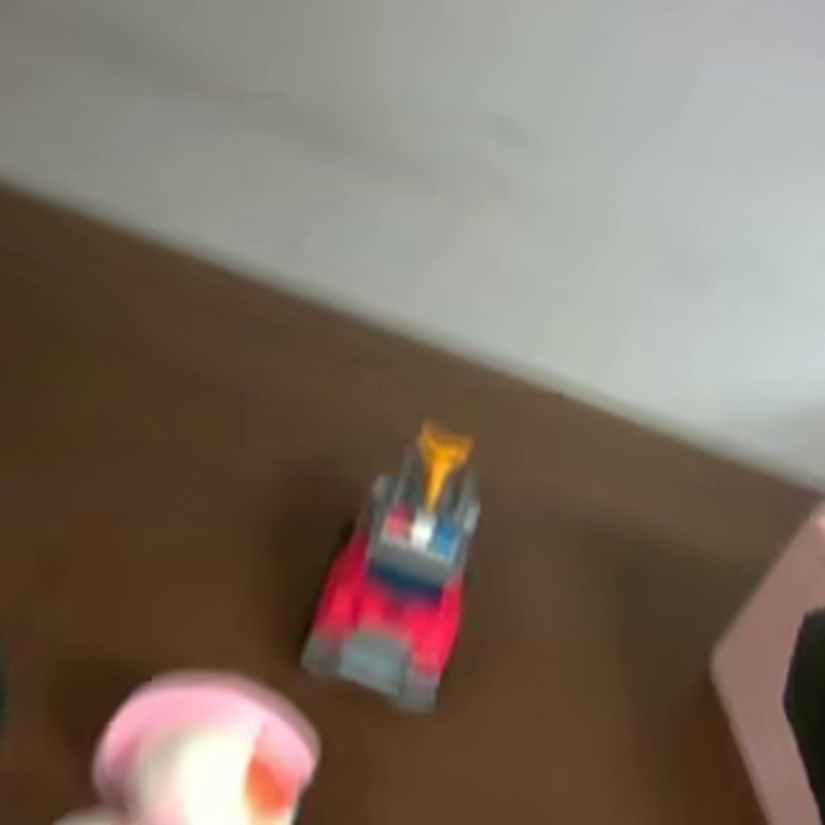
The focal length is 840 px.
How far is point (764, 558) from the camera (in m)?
0.53
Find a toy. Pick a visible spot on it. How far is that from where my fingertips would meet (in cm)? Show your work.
Where the fingertips would meet: pixel (392, 659), depth ~ 9.5 cm
Toy: pixel (389, 605), depth ~ 33.2 cm
Ahead = object depth - fingertip depth = 33.2 - 9.5 = 23.7 cm
Right of the fingertips ~ -0.4 cm
Down from the fingertips ~ 6.2 cm
Total distance = sqrt(ahead**2 + right**2 + down**2) = sqrt(23.7**2 + (-0.4)**2 + 6.2**2) = 24.5 cm
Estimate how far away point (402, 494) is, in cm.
34.9
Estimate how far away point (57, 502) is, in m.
0.38
